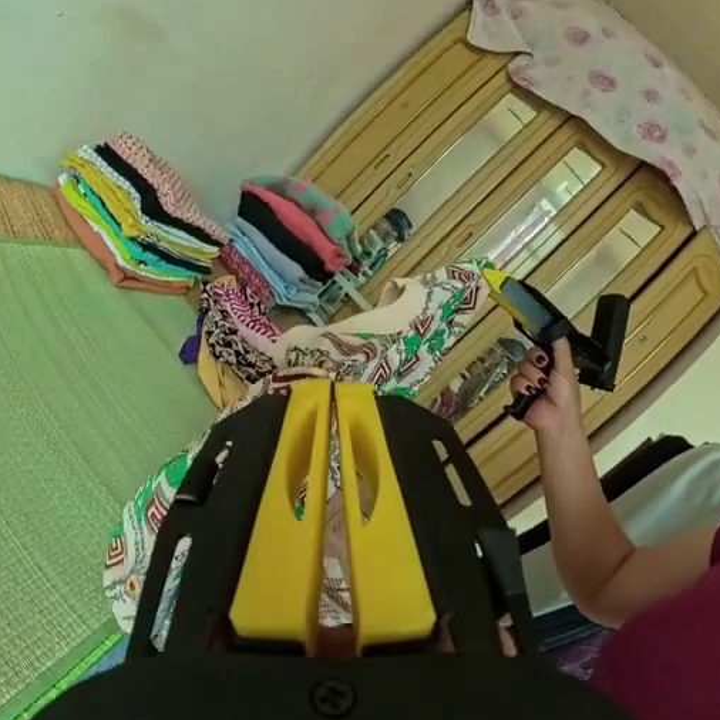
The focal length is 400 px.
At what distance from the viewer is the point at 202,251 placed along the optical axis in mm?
1193

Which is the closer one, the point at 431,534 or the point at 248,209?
the point at 431,534

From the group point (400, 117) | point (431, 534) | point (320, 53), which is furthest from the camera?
point (400, 117)

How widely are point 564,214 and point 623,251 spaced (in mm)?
361

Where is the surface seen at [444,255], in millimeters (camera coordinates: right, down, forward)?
(441, -547, 2033)

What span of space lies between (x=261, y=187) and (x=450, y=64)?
1.314m

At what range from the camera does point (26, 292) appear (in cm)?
69.8

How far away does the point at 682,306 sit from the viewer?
1666 mm

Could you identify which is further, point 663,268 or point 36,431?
point 663,268

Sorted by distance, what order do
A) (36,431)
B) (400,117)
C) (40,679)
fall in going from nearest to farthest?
(40,679) < (36,431) < (400,117)

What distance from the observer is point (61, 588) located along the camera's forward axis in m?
0.392

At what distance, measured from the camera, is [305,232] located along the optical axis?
5.347 ft

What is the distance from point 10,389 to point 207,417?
0.464m

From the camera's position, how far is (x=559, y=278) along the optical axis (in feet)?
6.182

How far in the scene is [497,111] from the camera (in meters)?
1.851

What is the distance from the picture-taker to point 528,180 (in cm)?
186.0

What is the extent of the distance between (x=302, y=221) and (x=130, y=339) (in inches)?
37.83

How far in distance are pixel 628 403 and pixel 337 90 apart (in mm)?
2216

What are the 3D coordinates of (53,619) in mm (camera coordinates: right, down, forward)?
(-399, 330, 349)

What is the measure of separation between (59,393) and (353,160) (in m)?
1.931

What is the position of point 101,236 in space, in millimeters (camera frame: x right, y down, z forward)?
(-720, -365, 961)

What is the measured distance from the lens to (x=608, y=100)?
1519 millimetres

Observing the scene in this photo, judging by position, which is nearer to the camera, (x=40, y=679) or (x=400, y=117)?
(x=40, y=679)
